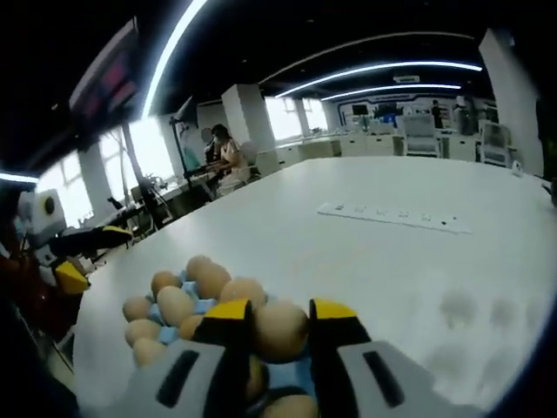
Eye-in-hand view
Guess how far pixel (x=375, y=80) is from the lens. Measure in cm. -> 419 cm.
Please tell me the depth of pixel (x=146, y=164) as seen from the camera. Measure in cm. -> 318 cm.
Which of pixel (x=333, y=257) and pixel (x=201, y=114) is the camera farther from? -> Pixel (x=201, y=114).
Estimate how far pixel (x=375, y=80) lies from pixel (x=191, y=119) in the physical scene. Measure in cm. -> 601 cm.
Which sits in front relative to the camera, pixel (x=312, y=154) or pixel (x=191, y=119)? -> Pixel (x=191, y=119).
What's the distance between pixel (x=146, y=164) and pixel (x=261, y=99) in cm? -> 312 cm.
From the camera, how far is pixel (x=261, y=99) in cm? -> 383 cm.
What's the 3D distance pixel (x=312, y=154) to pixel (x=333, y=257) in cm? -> 308 cm.
